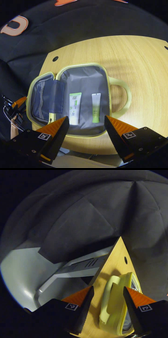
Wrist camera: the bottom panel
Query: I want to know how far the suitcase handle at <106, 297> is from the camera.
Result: 0.149 m
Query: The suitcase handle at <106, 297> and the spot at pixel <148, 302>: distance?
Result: 0.114 m
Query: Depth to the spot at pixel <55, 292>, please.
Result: 0.721 m
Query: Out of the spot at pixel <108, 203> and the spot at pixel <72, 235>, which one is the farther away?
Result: The spot at pixel <72, 235>
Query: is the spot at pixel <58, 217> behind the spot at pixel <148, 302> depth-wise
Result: Yes
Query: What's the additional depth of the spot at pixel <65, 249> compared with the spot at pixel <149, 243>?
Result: 0.325 m
